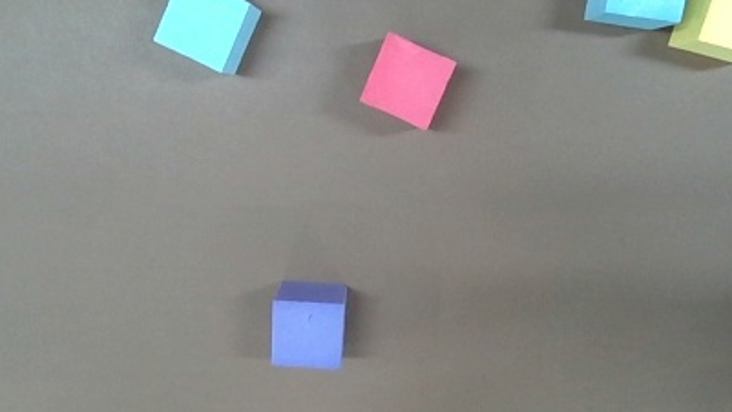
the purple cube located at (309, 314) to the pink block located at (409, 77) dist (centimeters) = 21
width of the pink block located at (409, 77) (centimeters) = 6
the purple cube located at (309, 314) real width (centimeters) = 6
